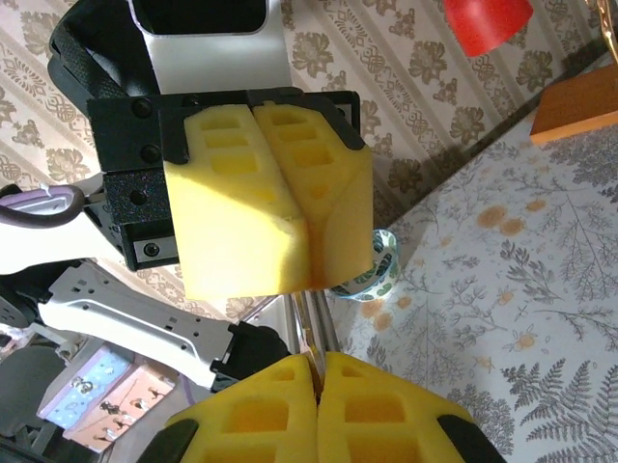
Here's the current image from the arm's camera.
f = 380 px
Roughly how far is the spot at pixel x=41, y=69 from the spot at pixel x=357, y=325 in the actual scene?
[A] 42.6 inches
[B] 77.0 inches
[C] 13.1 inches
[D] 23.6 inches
D

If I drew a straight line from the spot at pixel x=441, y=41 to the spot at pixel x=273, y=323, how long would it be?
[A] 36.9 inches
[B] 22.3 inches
B

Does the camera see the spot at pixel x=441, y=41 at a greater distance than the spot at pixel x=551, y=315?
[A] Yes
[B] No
A

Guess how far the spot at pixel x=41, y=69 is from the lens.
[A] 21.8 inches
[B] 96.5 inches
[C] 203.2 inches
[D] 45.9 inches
A

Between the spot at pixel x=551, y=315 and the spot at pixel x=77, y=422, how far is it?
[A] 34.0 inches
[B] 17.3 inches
A

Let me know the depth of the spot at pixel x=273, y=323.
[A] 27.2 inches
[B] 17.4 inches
A

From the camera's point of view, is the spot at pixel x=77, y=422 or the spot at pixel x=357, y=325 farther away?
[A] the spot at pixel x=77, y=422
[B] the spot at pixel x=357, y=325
A

